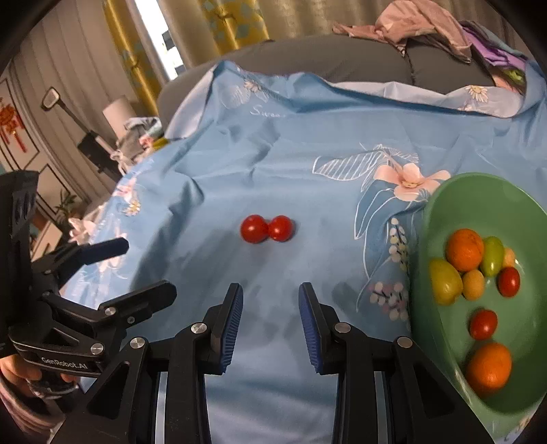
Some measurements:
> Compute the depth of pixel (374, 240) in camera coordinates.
approx. 18.4 cm
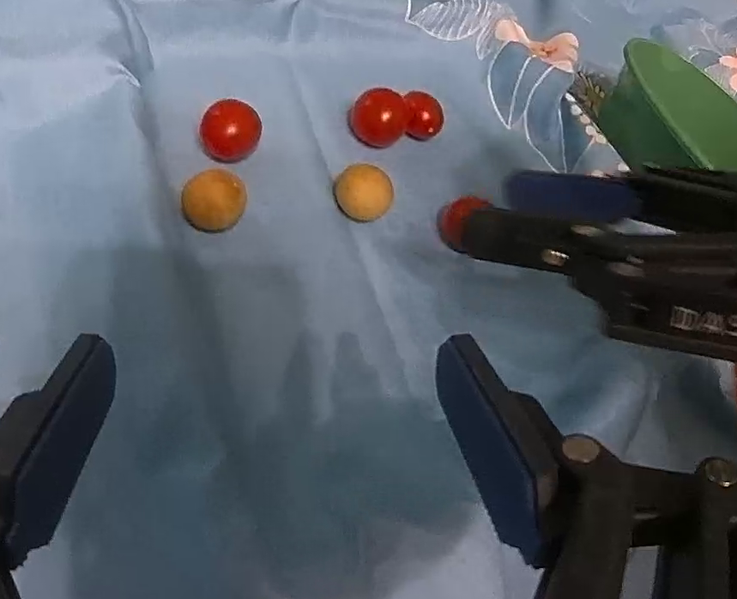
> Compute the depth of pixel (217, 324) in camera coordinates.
approx. 18.9 cm
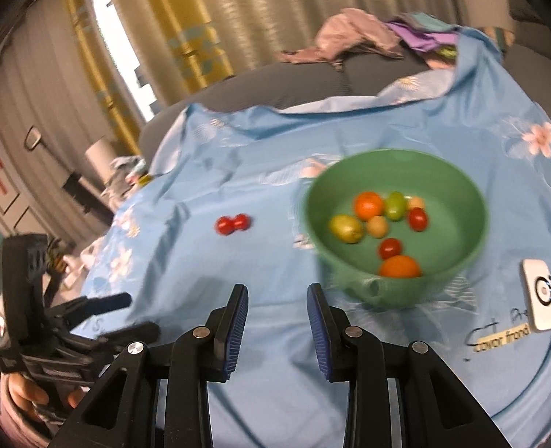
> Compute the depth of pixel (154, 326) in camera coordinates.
approx. 14.1 cm
